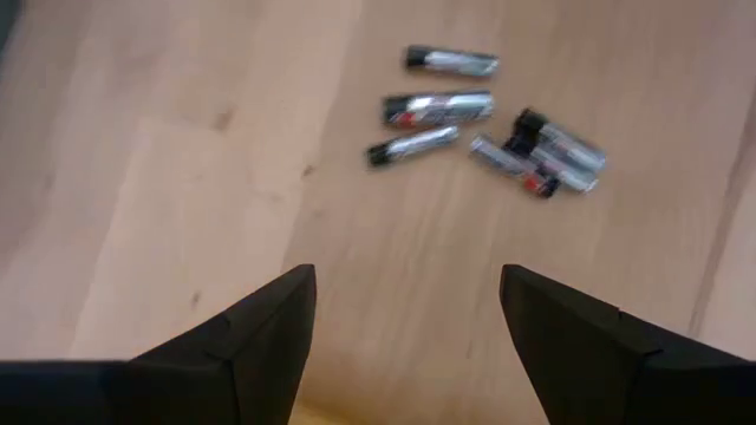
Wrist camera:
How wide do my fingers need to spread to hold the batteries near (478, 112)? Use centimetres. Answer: 1.4 centimetres
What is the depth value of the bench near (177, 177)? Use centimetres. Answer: 19.0 centimetres
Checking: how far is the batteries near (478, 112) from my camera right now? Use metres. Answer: 0.174 metres
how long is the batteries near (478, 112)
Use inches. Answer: 2.0 inches
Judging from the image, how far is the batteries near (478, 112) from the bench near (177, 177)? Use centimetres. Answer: 15.0 centimetres
